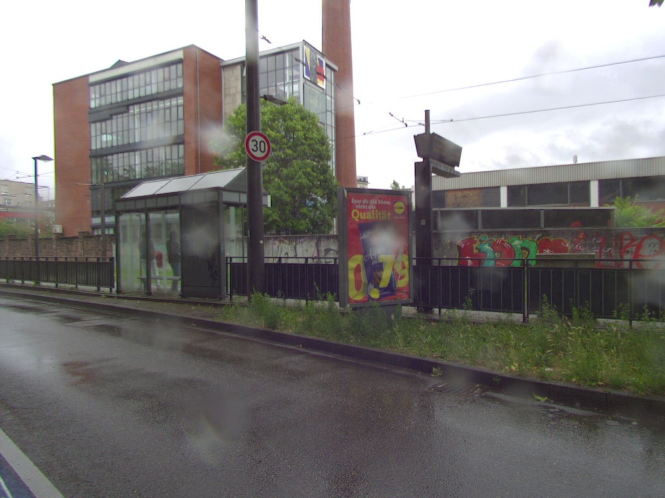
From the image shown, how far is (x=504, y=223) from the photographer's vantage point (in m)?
16.6

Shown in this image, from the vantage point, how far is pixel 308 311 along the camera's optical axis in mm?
7698

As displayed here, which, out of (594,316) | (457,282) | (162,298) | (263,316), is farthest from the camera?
(162,298)

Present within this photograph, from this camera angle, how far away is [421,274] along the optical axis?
7.90 m

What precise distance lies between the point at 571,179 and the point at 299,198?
18.5 meters

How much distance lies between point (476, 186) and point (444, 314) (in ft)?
55.4

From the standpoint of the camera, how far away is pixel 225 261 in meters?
10.6

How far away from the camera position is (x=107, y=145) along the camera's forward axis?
1722 inches

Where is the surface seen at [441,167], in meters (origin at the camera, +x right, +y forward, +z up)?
(2.07, 8.49, 1.50)

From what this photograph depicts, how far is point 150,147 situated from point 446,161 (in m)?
37.1

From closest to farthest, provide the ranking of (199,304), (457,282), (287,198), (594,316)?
(594,316)
(457,282)
(199,304)
(287,198)

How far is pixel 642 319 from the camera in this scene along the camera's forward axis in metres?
6.15

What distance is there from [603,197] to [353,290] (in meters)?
18.5

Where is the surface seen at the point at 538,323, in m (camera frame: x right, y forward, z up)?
(3.12, 6.77, -1.10)

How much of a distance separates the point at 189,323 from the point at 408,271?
4599mm

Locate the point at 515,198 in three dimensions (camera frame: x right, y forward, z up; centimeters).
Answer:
(915, 2231, 247)

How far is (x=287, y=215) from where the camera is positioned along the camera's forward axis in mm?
32825

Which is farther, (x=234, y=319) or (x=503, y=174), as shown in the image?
(x=503, y=174)

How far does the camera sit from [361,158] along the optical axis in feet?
23.7

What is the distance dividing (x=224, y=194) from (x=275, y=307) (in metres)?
3.43

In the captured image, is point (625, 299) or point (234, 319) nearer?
point (625, 299)

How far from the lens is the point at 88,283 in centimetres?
1396

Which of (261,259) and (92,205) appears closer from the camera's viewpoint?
(261,259)
